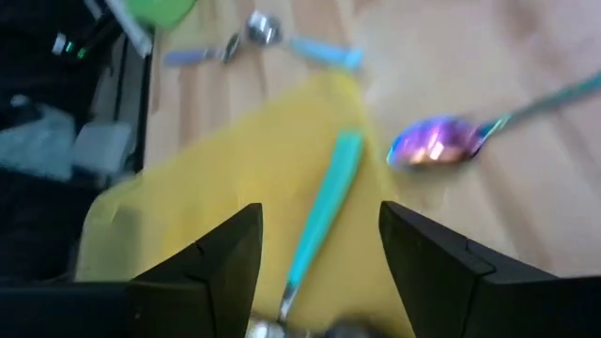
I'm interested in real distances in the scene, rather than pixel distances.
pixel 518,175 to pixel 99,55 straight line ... 698 millimeters
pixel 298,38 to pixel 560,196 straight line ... 237 millimeters
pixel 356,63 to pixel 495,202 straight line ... 140 millimeters
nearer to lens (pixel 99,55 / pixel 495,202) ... pixel 495,202
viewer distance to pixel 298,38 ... 292 millimeters
